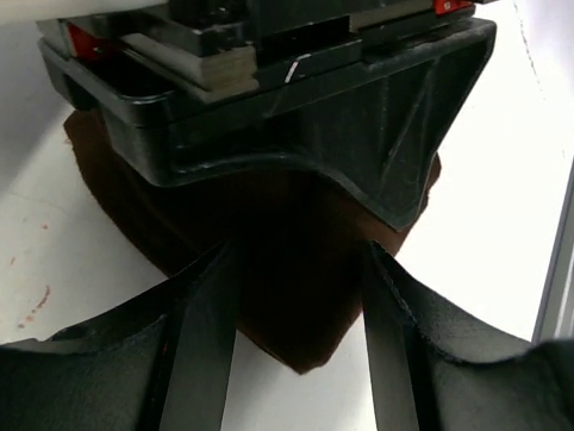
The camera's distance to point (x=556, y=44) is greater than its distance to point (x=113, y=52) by 8.0 inches.
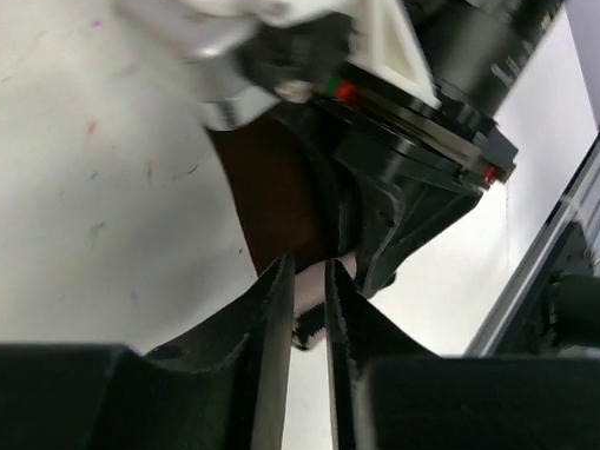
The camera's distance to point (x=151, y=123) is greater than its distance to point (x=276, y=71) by 3.8 inches.
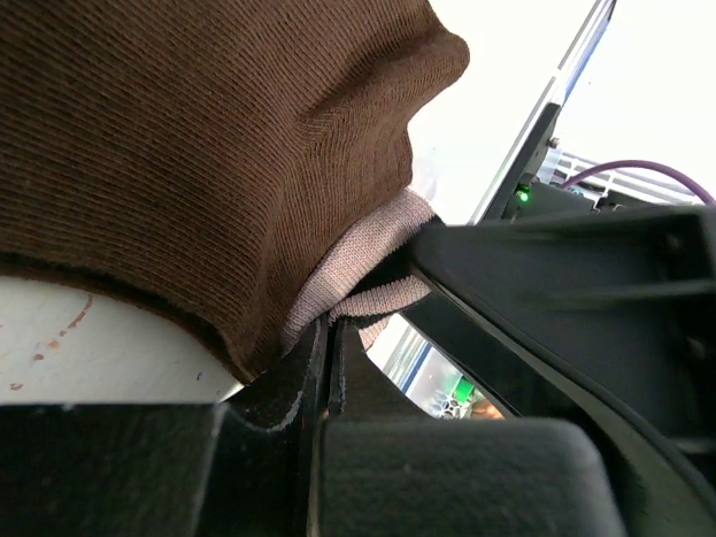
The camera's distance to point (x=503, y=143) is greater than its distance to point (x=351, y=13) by 8.6 inches.
